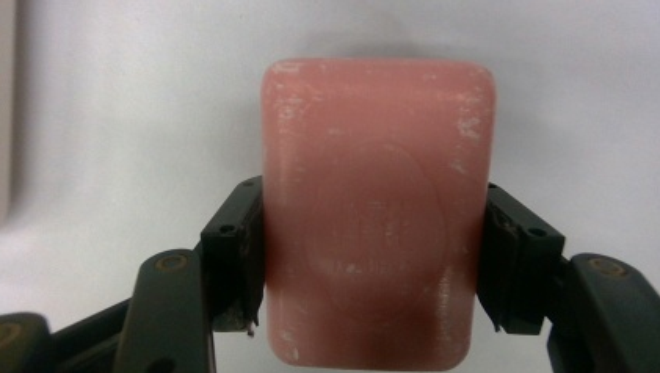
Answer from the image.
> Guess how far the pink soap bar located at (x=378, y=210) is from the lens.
2.7 inches
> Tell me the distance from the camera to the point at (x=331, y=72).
2.7 inches
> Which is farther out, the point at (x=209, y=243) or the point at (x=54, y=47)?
the point at (x=54, y=47)
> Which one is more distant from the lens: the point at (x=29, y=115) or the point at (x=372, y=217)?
the point at (x=29, y=115)
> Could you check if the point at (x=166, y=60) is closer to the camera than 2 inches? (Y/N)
N
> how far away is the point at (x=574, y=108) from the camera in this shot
4.7 inches
